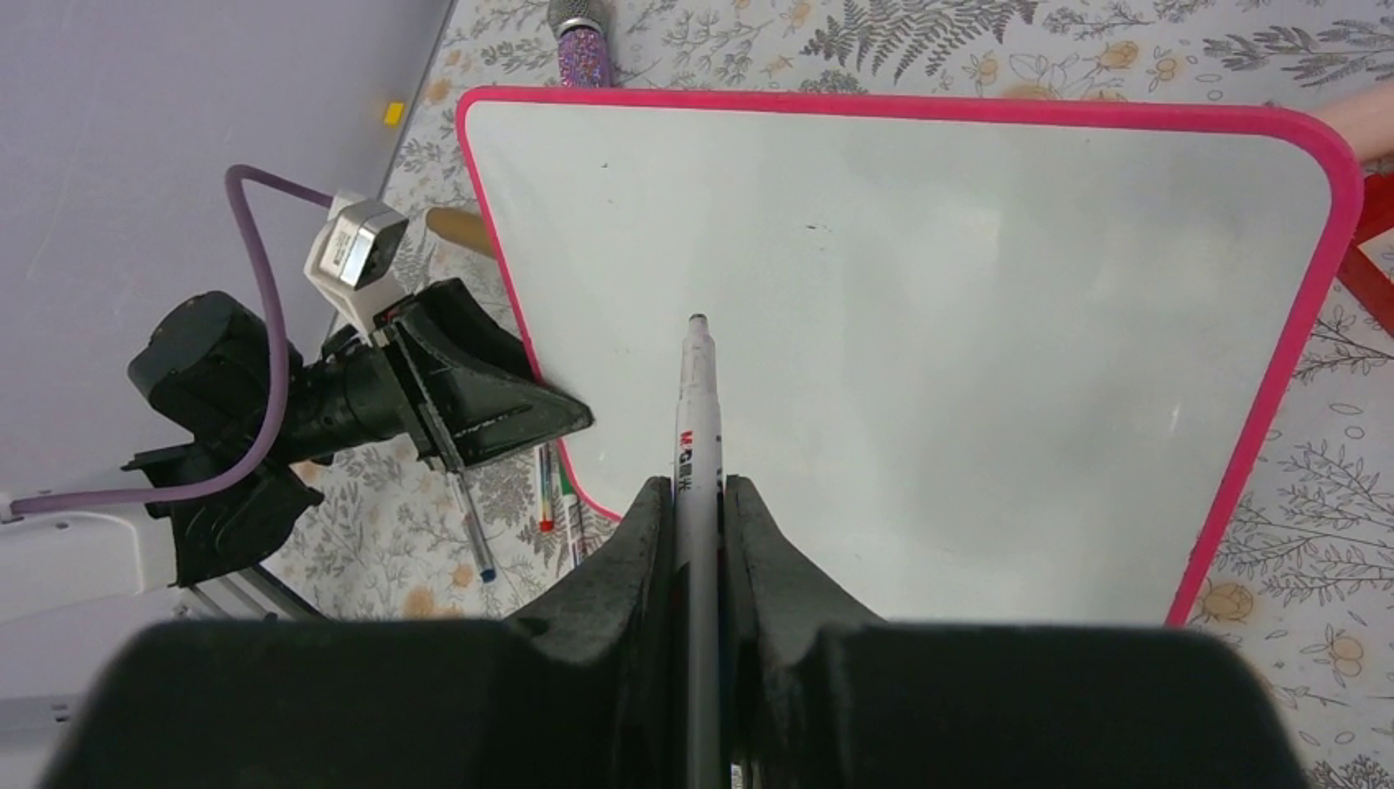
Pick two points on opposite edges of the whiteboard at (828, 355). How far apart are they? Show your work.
Real span ≈ 35.0 cm
Opposite edges: (530, 348), (1291, 368)
Span in the image = √((1291 - 530)² + (368 - 348)²) = 761 px
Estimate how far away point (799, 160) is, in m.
0.256
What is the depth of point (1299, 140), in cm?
17.1
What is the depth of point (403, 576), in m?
0.605
